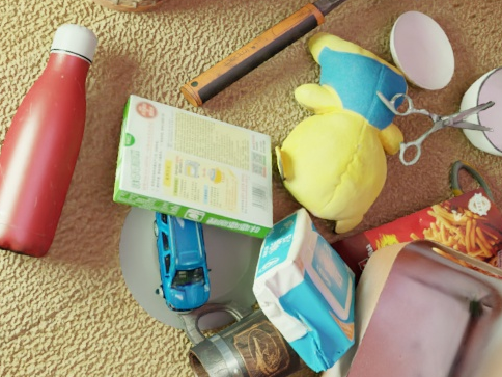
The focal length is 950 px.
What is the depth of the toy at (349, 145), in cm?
110.7
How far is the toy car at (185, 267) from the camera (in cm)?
101.0
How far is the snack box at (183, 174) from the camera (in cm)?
102.0
